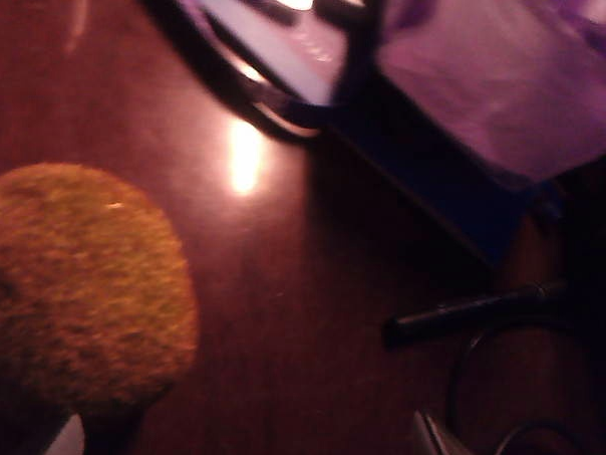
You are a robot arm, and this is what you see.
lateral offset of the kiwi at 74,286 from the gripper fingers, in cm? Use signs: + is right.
-4.0
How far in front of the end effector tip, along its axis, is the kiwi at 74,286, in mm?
19
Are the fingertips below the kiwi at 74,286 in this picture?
yes
